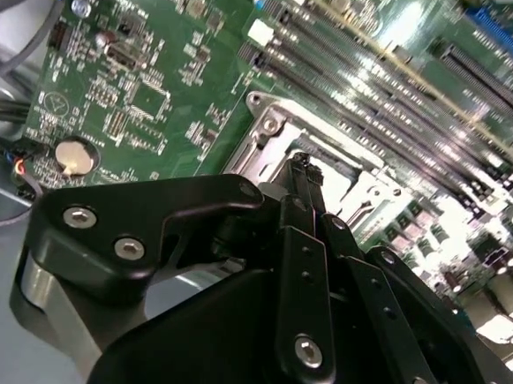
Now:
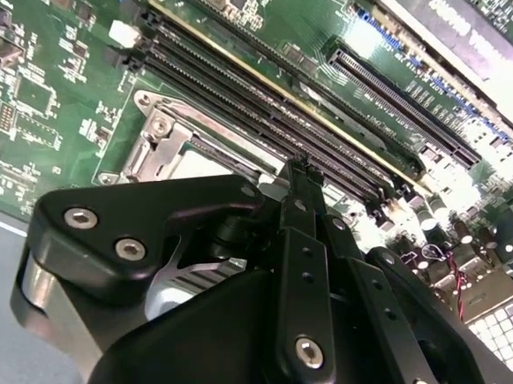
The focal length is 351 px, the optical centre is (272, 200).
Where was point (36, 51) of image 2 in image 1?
[160, 57]
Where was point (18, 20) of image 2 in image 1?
[150, 28]
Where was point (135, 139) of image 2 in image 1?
[238, 141]
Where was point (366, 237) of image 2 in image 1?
[453, 236]
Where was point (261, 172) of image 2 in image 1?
[361, 169]
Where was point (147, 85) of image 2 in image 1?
[260, 86]
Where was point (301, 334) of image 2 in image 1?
on the gripper
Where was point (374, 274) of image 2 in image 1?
on the gripper
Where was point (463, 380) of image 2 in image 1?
on the gripper
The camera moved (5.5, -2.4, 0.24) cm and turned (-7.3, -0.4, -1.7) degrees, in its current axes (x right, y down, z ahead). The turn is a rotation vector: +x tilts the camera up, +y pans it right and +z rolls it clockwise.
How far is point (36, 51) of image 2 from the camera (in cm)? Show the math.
In image 1: (160, 57)
Lens distortion: small
Corrected for the turn = (160, 57) rotated by (7.3, 0.4, 1.7) degrees = (161, -1)
Disparity in x = 161 - 36 = 125 px
Pixels from centre = 161 - 272 = -111 px
Depth = (focal length * move right - pixels from centre * move ahead) / disparity = (351 * 5.5 - (-111) * 0.24) / 125 = (1930.5 - (-26.64)) / 125 = 1957.14 / 125 = 15.7 cm
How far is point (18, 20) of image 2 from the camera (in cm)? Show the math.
In image 1: (150, 28)
Lens distortion: small
Corrected for the turn = (150, 28) rotated by (7.3, 0.4, 1.7) degrees = (150, -35)
Disparity in x = 150 - 18 = 132 px
Pixels from centre = 150 - 272 = -122 px
Depth = (focal length * move right - pixels from centre * move ahead) / disparity = (351 * 5.5 - (-122) * 0.24) / 132 = (1930.5 - (-29.28)) / 132 = 1959.78 / 132 = 14.8 cm
